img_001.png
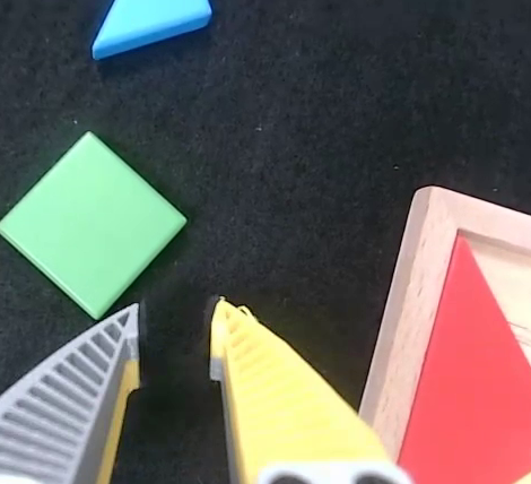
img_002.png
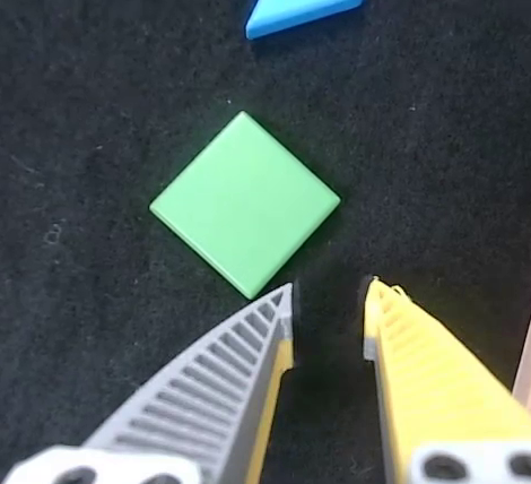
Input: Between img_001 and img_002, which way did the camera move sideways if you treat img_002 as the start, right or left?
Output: right
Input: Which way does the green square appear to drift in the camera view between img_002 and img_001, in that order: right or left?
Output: left
